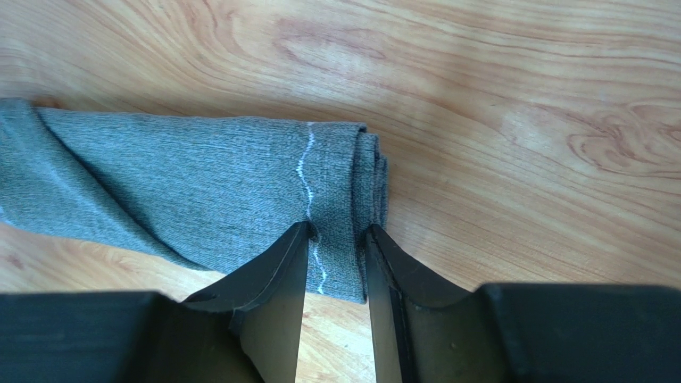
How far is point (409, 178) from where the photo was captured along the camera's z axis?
159mm

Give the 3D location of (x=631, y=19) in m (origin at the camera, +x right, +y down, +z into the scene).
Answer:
(0.099, -0.057, 0.114)

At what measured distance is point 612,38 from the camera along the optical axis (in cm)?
11.7

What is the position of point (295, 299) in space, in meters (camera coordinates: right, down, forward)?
(-0.012, 0.033, 0.103)

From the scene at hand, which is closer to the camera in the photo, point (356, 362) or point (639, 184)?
point (639, 184)

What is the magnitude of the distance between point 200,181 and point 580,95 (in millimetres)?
165

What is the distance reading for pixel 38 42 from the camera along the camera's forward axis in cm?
19.3

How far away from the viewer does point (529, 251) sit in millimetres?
155

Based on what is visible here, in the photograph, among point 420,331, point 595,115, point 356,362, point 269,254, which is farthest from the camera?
point 356,362

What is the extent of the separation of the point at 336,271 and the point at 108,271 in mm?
202

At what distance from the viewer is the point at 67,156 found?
18.6 cm

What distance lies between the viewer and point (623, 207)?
13.7cm

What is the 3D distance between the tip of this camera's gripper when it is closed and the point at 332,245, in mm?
8

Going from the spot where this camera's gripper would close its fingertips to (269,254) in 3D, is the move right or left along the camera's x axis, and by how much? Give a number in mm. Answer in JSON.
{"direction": "left", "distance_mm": 20}

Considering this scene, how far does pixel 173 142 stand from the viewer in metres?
0.161

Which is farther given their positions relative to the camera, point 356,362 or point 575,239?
point 356,362

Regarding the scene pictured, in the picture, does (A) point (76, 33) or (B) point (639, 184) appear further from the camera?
(A) point (76, 33)

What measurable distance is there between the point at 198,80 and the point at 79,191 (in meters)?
0.092

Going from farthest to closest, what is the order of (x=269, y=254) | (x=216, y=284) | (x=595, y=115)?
1. (x=595, y=115)
2. (x=269, y=254)
3. (x=216, y=284)

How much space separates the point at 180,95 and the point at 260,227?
0.082m

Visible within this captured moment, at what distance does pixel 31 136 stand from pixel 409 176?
20.5 cm

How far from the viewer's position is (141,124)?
0.167 metres

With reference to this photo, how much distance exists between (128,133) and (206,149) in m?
0.046

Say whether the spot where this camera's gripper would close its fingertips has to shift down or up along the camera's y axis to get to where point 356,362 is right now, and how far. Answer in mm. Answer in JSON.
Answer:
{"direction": "down", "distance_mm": 93}

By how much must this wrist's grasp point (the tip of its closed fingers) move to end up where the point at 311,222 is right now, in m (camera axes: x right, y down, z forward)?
(-0.010, -0.003, 0.003)

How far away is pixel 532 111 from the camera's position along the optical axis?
13.3 cm

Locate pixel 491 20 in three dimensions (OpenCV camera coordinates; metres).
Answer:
(0.057, -0.063, 0.126)
